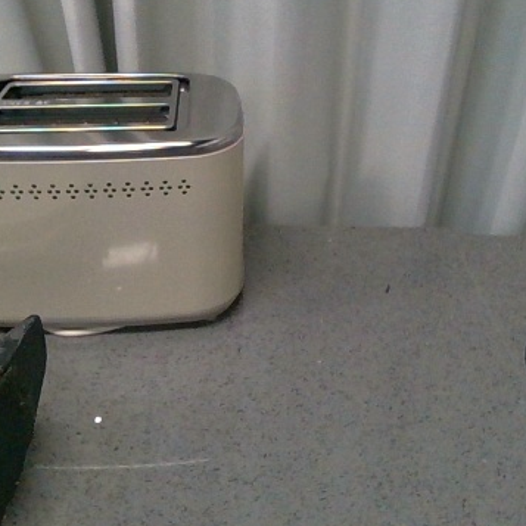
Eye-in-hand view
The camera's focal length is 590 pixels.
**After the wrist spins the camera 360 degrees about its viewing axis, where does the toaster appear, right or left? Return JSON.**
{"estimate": "left"}

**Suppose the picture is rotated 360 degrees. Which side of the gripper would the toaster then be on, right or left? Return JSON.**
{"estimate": "left"}

